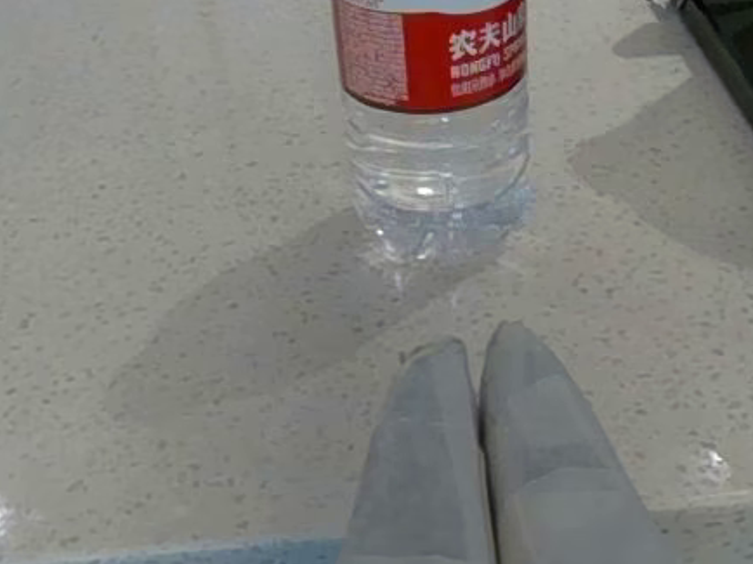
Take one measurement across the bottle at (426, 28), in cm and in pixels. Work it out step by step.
Real size ≈ 5.7 cm
Opposite edges: (336, 30), (525, 27)
Size in the image = √((525 − 336)² + (30 − 27)²) = 189 px
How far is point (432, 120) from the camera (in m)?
0.345
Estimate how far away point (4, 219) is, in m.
0.434
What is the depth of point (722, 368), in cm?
34.5
